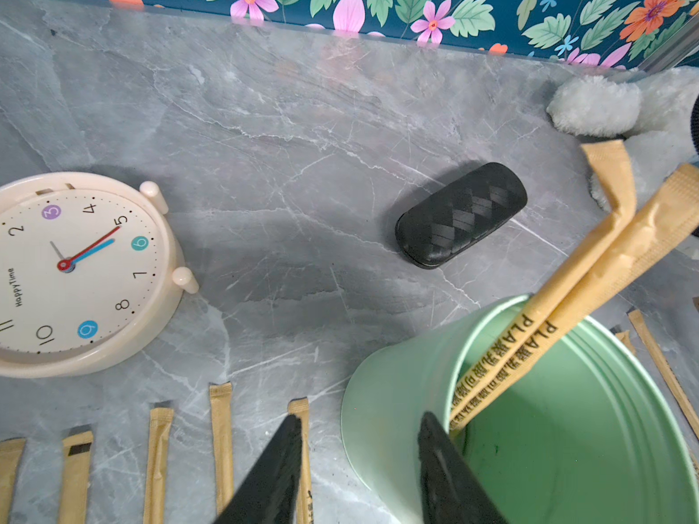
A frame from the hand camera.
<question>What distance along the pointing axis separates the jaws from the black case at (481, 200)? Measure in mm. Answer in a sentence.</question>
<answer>The forward distance from the fingertips along the gripper's axis to the black case is 219 mm.</answer>
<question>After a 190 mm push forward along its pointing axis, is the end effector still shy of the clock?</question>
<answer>nope</answer>
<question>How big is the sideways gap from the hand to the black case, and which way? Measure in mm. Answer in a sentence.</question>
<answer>Laterally, the black case lies away from the gripper tips by 113 mm right.</answer>
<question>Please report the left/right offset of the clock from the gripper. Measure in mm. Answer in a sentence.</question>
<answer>Measured sideways from the fingers, the position of the clock is 187 mm left.</answer>
